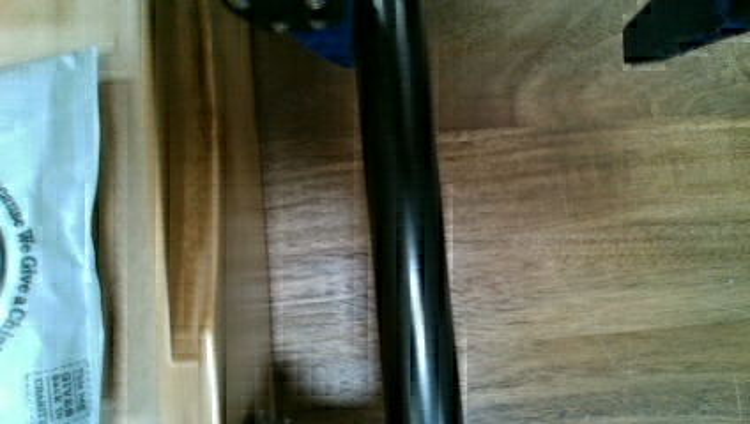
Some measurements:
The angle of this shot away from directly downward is 5 degrees.
